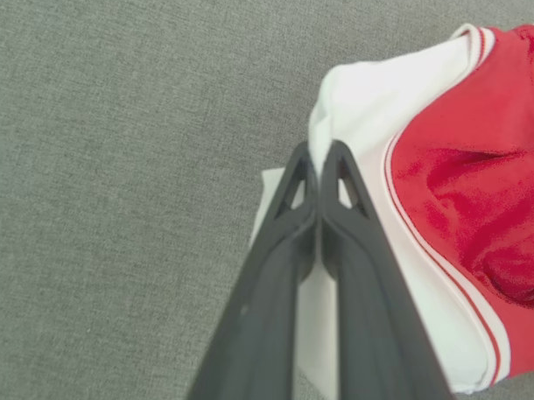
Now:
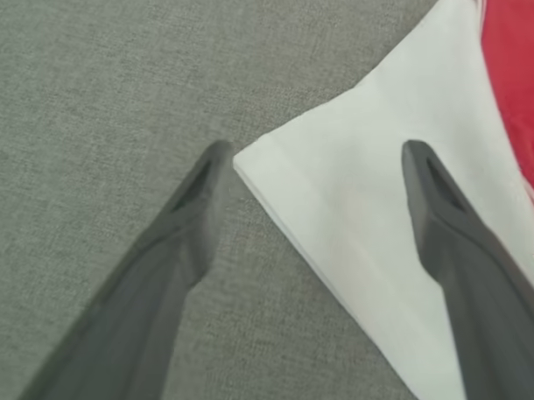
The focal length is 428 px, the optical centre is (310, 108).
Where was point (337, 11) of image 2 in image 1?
[229, 76]
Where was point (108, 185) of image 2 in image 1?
[17, 257]
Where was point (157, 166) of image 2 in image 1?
[61, 238]
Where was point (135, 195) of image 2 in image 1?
[42, 265]
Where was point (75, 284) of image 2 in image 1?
out of view
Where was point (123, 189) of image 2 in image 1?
[31, 260]
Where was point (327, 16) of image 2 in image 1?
[219, 81]
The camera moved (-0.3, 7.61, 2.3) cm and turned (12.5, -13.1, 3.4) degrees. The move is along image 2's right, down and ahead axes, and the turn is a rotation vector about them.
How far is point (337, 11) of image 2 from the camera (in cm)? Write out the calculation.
Same point in image 1: (229, 76)
Lens distortion: small
With the camera's turn undone = (229, 76) rotated by (-12.5, 13.1, -3.4) degrees = (329, 172)
Shift in y = 172 - 11 = 161 px
Pixels from centre = 172 - 108 = 64 px
Depth = (focal length * move down - pixels from centre * move ahead) / shift = (428 * 7.61 - 64 * 2.3) / 161 = (3257.08 - 147.2) / 161 = 3109.88 / 161 = 19.3 cm
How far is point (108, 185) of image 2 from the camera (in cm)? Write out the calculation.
Same point in image 1: (17, 257)
Lens distortion: too large to triangulate
Estimated depth ~ 15.0 cm
